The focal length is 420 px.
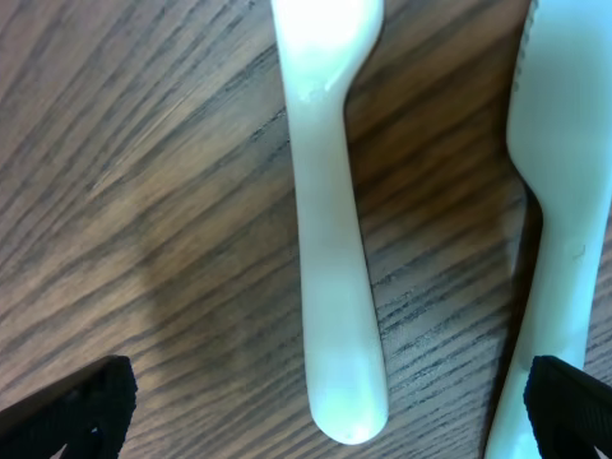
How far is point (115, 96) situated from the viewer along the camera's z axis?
97mm

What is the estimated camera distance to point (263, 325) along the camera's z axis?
11.5 cm

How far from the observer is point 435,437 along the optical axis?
0.399ft

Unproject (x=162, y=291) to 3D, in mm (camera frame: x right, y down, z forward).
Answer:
(-39, 17, 115)

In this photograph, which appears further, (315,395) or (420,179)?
(315,395)

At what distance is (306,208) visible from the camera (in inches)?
3.93

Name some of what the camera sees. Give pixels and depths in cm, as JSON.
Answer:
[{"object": "tabletop", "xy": [112, 191], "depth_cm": 10.6}, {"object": "white plastic utensil", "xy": [334, 256], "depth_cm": 10.4}]

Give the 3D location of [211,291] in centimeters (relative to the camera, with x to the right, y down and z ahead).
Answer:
(-2.5, 1.7, 11.3)

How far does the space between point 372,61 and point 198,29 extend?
0.038m

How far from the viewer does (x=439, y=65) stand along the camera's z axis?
0.085 meters

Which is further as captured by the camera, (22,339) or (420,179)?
(22,339)

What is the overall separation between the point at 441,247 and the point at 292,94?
0.050m

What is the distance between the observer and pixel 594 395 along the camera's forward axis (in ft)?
0.229

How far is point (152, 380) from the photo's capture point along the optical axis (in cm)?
12.7

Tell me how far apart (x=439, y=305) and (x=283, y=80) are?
67mm

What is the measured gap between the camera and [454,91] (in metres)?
0.087

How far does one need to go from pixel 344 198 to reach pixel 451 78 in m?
0.035
